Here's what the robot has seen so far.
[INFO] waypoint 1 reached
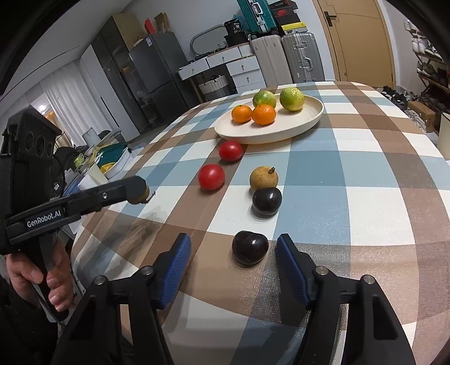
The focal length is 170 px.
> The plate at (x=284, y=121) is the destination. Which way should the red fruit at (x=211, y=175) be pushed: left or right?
right
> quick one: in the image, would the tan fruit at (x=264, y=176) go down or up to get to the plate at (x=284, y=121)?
up
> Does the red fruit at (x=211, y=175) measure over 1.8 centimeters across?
Yes.
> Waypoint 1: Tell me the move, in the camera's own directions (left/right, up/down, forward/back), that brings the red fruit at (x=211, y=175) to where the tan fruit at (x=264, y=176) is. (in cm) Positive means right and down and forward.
[5.7, 0.5, -3.3]
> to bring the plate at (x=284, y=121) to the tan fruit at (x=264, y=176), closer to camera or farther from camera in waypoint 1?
closer
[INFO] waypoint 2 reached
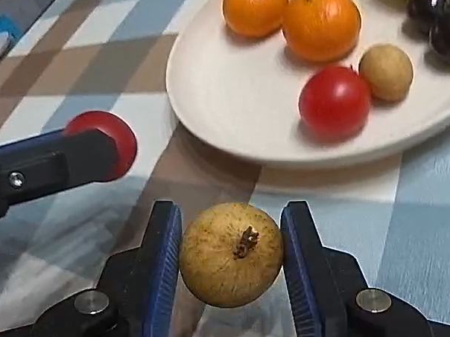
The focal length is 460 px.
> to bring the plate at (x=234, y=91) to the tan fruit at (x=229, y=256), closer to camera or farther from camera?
closer
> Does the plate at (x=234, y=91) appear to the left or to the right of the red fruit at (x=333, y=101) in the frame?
left
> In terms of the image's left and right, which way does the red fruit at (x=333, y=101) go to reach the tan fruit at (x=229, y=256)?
left
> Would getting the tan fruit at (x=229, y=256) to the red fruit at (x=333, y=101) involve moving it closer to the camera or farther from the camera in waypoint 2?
farther
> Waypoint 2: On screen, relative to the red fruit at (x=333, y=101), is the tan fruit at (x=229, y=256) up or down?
down
